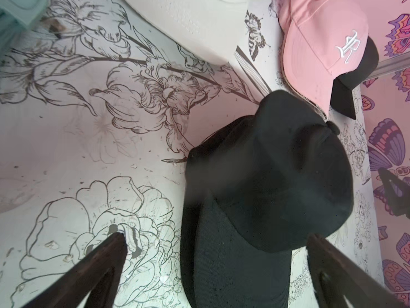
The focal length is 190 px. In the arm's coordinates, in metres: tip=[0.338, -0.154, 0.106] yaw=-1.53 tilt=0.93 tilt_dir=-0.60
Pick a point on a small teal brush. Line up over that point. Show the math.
Small teal brush: pixel (4, 0)
Spot straight below the gripper: (150, 218)
Error right in the image ≈ -0.111 m
Error up in the image ≈ 0.135 m
Image right, in the arm's axes = (cos(yaw), sin(yaw)) = (cos(-1.53), sin(-1.53)) = (0.041, -0.999)
Image up, in the arm's axes = (-sin(yaw), cos(yaw)) = (0.999, 0.041)
Move = error right · image right + error up · image up = -0.111 · (0.041, -0.999) + 0.135 · (0.999, 0.041) = (0.130, 0.116) m
Target = tip + move = (0.338, -0.154) + (0.130, 0.116) = (0.468, -0.038) m
Distance to move = √(0.130² + 0.116²) = 0.174 m
Lined up before moving (within 0.02 m)? 0.174 ≥ 0.02, so no
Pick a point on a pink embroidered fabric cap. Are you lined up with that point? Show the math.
Pink embroidered fabric cap: pixel (320, 32)
Spot straight below the gripper: (150, 218)
Error right in the image ≈ 0.245 m
Error up in the image ≈ 0.264 m
Image right, in the arm's axes = (cos(yaw), sin(yaw)) = (cos(-1.53), sin(-1.53)) = (0.041, -0.999)
Image up, in the arm's axes = (-sin(yaw), cos(yaw)) = (0.999, 0.041)
Move = error right · image right + error up · image up = 0.245 · (0.041, -0.999) + 0.264 · (0.999, 0.041) = (0.274, -0.234) m
Target = tip + move = (0.338, -0.154) + (0.274, -0.234) = (0.612, -0.388) m
Distance to move = √(0.274² + (-0.234)²) = 0.360 m
Lined up (within 0.02 m)? 0.360 ≥ 0.02, so no
